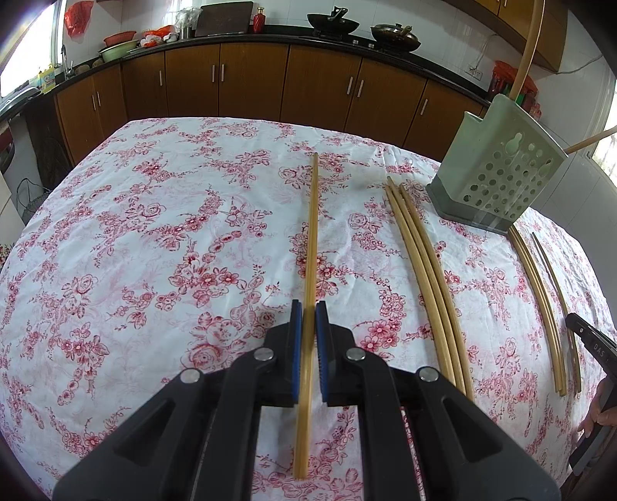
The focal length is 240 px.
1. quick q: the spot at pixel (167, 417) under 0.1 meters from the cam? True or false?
True.
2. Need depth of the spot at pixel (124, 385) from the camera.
0.081 meters.
